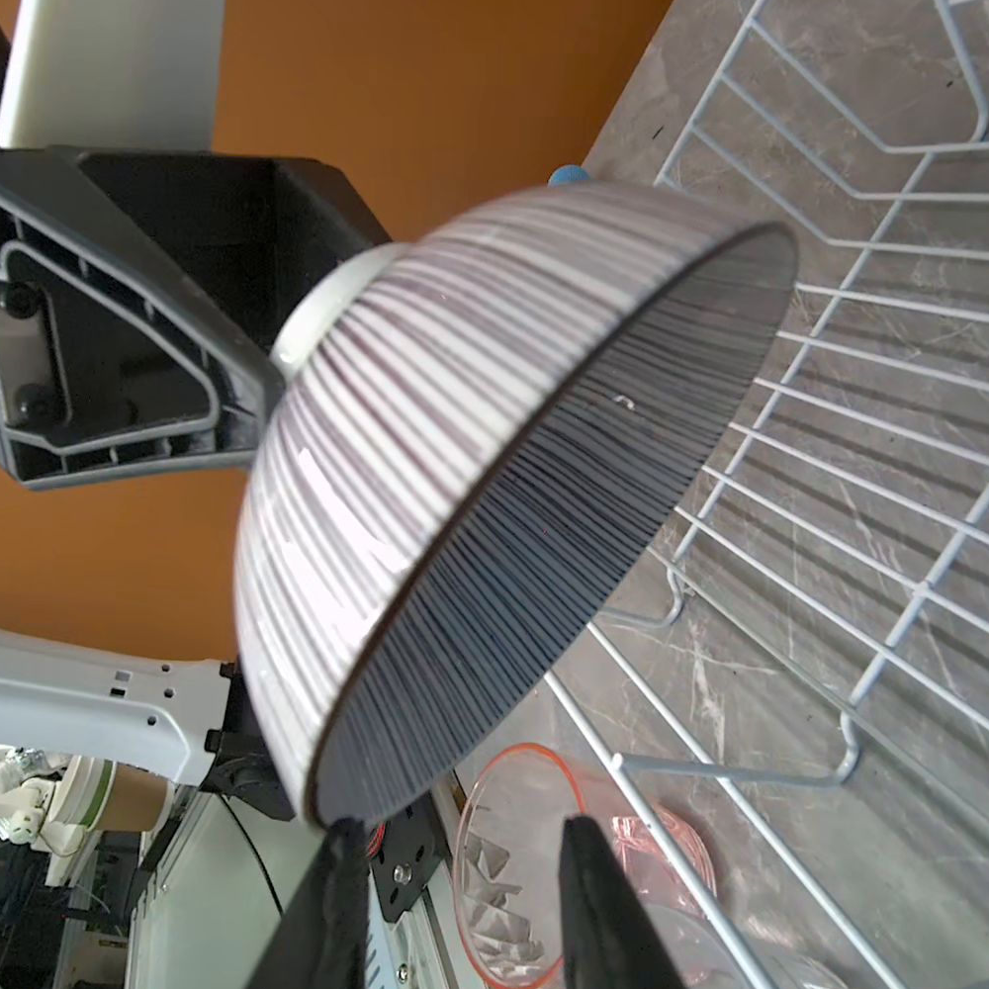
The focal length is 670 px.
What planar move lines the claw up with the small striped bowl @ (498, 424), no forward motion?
right by 0.1 inches and up by 2.4 inches
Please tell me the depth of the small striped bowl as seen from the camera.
2.7 inches
